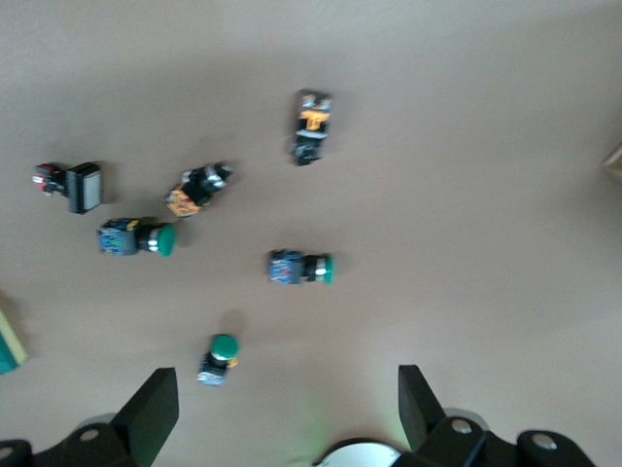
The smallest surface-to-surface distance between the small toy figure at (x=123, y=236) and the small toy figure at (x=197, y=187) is 2.3 centimetres.
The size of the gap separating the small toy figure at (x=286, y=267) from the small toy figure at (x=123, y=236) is 11.4 centimetres.
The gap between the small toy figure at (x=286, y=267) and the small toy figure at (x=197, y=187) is 9.9 centimetres.
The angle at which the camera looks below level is 62 degrees.
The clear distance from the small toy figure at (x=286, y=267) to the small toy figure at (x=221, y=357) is 12.6 centimetres.
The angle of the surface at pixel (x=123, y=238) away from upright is 86 degrees.
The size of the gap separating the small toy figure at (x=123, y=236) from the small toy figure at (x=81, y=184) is 2.3 centimetres.
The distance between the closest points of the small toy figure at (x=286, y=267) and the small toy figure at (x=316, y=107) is 11.5 centimetres.
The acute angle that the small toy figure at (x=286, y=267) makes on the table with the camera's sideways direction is 1 degree.
